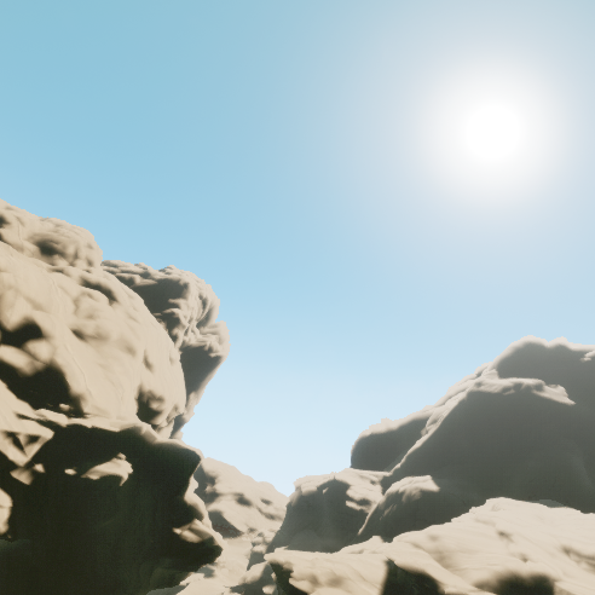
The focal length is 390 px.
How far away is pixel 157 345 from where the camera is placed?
3392cm

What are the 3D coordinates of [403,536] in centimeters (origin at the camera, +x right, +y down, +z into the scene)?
(735, 1679, 2663)

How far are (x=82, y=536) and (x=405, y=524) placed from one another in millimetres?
40490

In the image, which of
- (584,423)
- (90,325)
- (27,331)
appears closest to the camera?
(27,331)

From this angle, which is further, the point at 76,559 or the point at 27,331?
the point at 27,331

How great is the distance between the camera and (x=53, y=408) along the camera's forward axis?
2000cm

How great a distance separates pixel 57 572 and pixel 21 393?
9.13m

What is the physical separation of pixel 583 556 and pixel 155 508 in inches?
1017

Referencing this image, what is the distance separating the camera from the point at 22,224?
120 feet

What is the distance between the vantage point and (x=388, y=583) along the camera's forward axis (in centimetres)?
2489

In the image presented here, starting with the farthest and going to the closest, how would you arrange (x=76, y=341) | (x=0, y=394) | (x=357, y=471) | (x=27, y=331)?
1. (x=357, y=471)
2. (x=76, y=341)
3. (x=27, y=331)
4. (x=0, y=394)

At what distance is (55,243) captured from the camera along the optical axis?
37.0 metres

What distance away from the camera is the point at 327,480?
207ft

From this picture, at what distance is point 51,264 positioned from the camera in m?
35.0

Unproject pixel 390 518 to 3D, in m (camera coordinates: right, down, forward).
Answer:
(11.45, 27.67, 47.52)

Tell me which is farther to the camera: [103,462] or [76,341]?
[76,341]

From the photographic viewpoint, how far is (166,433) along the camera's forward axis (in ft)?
109

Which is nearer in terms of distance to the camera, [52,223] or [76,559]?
[76,559]

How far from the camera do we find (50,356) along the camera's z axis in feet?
74.2

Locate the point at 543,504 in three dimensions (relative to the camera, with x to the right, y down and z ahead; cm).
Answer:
(2516, 2141, 3952)

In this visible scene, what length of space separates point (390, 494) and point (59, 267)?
47780 mm

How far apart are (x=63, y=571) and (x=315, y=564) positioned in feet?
53.8

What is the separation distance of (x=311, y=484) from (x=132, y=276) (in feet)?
155
